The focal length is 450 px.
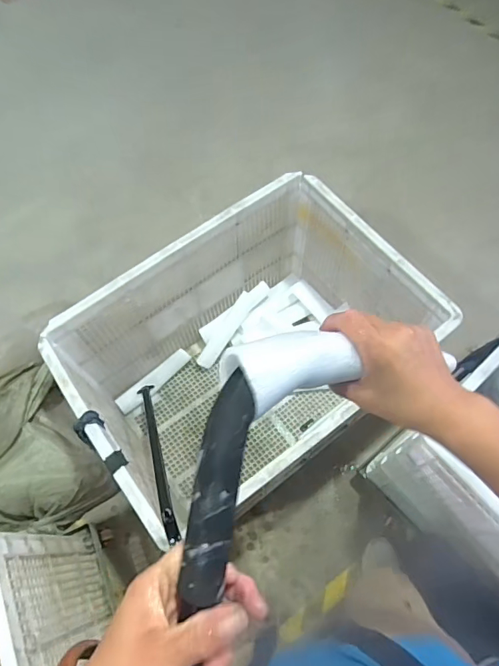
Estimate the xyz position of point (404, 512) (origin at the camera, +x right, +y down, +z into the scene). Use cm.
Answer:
(42.4, 49.0, 123.9)

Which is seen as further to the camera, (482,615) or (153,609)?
(482,615)

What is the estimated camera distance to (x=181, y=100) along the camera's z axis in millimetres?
2087

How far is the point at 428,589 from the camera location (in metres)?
1.241

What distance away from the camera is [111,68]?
2.183 metres

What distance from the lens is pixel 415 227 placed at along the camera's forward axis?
1.851 meters

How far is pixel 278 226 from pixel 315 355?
108.4cm

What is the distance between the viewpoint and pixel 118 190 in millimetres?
2002

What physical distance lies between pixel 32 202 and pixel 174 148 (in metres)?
0.661

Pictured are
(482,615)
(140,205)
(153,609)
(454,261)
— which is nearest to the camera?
(153,609)

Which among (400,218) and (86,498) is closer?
(86,498)

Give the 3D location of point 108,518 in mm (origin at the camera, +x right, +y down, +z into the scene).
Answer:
(-424, 558, 1366)

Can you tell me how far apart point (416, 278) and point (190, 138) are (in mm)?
1375

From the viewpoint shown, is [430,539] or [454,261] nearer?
[430,539]

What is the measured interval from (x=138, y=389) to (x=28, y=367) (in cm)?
33.9

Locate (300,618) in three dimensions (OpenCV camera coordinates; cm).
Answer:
(13.7, 76.9, 122.4)

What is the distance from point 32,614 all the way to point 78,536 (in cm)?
42.3

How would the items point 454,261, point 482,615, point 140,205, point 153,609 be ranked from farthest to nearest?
point 140,205 → point 454,261 → point 482,615 → point 153,609

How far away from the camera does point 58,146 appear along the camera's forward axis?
6.713 feet

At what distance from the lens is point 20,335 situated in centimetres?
122.2

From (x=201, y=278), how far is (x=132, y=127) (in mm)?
1171

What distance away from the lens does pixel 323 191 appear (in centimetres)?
118.8

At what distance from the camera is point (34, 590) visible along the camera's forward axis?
851 millimetres
